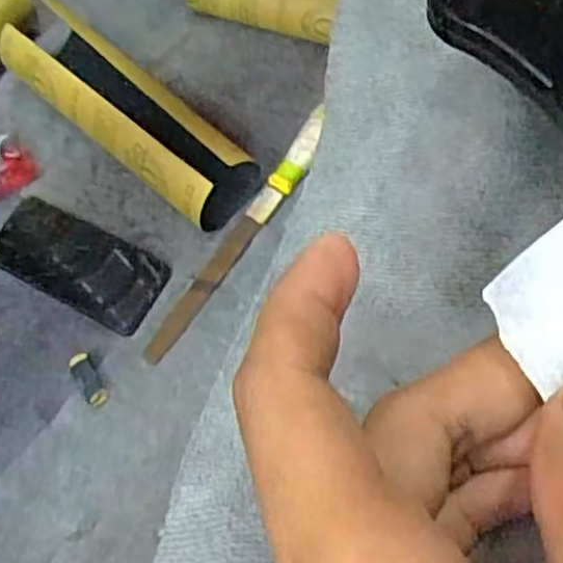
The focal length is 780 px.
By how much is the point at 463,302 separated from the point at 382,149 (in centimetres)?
7.1

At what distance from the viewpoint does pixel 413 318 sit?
27.0 centimetres

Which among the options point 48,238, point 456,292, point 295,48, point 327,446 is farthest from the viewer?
point 295,48

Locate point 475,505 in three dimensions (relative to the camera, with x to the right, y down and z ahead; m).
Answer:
(0.042, 0.049, 0.172)

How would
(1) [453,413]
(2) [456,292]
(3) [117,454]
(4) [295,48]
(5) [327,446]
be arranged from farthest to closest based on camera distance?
(4) [295,48]
(3) [117,454]
(2) [456,292]
(1) [453,413]
(5) [327,446]

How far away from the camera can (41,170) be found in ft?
2.48

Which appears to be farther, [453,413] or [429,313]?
[429,313]

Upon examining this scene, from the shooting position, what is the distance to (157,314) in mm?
706

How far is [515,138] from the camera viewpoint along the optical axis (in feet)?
0.87

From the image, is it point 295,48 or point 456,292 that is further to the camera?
point 295,48

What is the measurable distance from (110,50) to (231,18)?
0.14 m

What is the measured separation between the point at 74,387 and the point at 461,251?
1.609ft

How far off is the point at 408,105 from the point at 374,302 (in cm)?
7.7

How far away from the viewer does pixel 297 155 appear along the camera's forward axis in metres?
0.74

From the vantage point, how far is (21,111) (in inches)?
31.38

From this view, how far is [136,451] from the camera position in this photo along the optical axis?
0.66 meters

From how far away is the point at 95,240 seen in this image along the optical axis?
733 mm

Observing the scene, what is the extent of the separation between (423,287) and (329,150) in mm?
75

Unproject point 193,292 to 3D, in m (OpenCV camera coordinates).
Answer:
(-0.080, 0.010, 0.709)

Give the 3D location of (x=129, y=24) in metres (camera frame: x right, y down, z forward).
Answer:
(-0.166, -0.281, 0.839)

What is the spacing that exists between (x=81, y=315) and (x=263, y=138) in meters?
0.25

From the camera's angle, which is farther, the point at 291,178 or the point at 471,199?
the point at 291,178

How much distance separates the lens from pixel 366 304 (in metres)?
0.28
